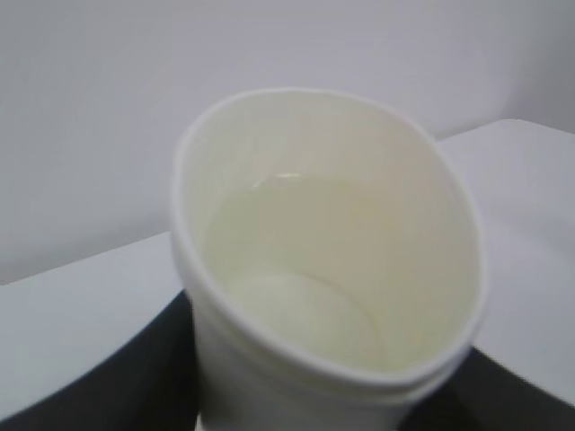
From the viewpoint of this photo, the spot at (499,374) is 8 centimetres away.
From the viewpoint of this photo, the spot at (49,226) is 30 centimetres away.
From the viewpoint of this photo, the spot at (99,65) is 26 centimetres away.
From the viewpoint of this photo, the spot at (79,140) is 28 centimetres away.
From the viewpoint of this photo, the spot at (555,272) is 32 centimetres away.
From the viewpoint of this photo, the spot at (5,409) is 20 centimetres away.
